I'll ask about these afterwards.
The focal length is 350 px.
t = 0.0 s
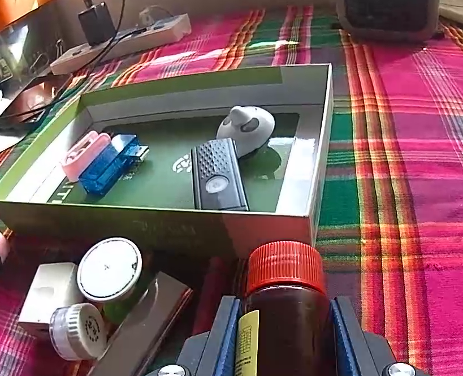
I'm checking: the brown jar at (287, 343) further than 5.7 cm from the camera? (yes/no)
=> Yes
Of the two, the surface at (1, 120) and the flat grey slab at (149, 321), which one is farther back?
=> The surface at (1, 120)
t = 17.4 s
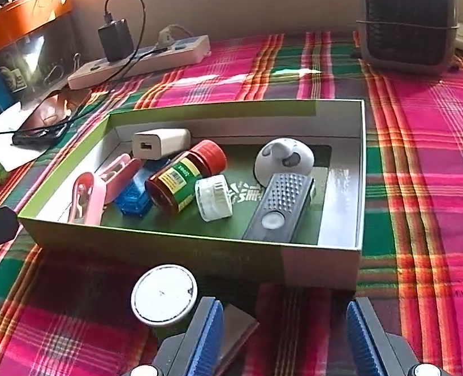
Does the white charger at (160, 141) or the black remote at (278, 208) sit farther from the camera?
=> The white charger
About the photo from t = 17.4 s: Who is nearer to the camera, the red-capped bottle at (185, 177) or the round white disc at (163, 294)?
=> The round white disc
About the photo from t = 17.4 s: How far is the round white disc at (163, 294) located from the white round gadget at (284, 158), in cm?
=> 12.5 cm
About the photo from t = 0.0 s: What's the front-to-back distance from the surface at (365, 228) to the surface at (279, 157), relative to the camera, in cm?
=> 5.6 cm
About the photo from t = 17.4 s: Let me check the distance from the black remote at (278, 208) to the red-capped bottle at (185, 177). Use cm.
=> 7.1 cm
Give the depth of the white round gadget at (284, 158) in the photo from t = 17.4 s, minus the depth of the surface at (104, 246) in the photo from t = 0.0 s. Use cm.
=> 7.5 cm
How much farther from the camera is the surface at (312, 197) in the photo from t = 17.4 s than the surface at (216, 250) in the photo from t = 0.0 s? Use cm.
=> 5.5 cm
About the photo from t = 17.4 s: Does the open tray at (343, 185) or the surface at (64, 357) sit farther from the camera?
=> The open tray at (343, 185)
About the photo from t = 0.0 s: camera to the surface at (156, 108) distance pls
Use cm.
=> 30.6 cm
